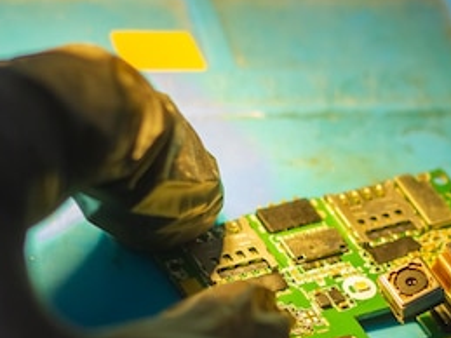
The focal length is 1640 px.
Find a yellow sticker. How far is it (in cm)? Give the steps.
Location: (159, 51)
Edges: (110, 42), (204, 58)
Size in pixels = sqrt((204 - 110)^2 + (58 - 42)^2) = 95 px
Actual size: about 2.0 cm
Depth = focal length * actual size / size in pixels = 1640 * 2.0 / 95 = 34.5 cm
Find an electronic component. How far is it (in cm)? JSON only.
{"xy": [366, 279], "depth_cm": 29.8}
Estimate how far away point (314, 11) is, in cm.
36.0
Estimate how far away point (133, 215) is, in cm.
28.5
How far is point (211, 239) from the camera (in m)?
0.298
